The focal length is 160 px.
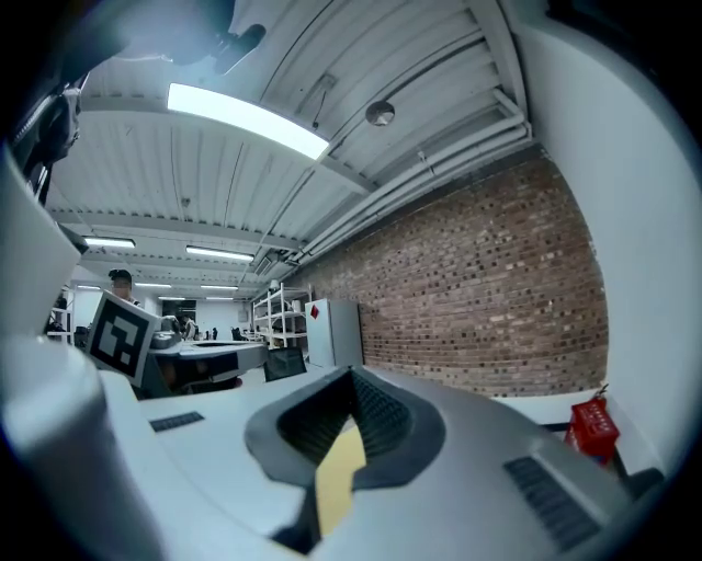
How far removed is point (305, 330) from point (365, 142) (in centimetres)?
336.5

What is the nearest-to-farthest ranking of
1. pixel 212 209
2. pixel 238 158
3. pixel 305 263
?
pixel 238 158 → pixel 212 209 → pixel 305 263

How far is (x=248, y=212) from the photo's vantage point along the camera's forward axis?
202.8cm

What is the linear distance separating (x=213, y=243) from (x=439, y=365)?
401.5cm

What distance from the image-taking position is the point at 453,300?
1.406 m

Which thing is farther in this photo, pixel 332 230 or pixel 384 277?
pixel 332 230

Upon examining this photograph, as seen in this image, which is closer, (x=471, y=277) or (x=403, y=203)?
(x=471, y=277)

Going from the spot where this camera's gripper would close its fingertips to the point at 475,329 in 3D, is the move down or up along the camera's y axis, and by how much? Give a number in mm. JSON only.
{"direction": "down", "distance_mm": 361}

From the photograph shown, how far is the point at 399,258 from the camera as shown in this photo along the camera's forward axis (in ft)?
6.084

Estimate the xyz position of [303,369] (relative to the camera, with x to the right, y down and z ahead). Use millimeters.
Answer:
(-561, 986, 1702)

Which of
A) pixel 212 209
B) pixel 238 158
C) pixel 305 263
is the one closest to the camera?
pixel 238 158

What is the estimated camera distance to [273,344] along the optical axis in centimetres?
342.4

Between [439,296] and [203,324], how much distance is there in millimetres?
6301

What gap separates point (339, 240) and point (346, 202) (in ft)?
1.910

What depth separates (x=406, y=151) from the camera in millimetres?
1429

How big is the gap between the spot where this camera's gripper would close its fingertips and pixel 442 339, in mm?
1673

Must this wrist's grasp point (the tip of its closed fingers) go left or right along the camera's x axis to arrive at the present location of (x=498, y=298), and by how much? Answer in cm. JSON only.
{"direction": "right", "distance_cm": 122.3}

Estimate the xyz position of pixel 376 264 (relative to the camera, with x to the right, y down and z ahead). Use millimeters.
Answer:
(301, -226, 2090)

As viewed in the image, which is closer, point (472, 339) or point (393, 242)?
point (472, 339)

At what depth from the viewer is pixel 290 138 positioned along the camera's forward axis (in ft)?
2.982

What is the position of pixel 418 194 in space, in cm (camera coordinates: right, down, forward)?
(72.9, -98.4, 165.9)

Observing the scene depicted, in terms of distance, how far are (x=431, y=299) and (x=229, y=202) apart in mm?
2702

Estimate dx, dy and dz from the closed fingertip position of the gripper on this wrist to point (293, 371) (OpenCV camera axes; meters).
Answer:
(-0.648, 0.933, 1.530)

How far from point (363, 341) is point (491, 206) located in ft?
6.887

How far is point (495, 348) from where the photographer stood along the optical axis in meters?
1.099

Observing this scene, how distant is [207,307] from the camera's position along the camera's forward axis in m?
4.336

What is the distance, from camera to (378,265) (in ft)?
6.775
